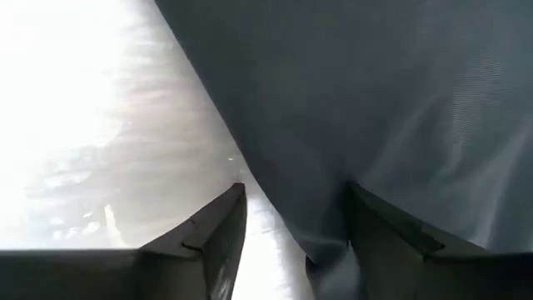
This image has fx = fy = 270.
Distance and direction, both horizontal and vertical, from the gripper's aim to the dark fabric located at (371, 91)?
=> The move is 3.2 centimetres right and 4.0 centimetres up.
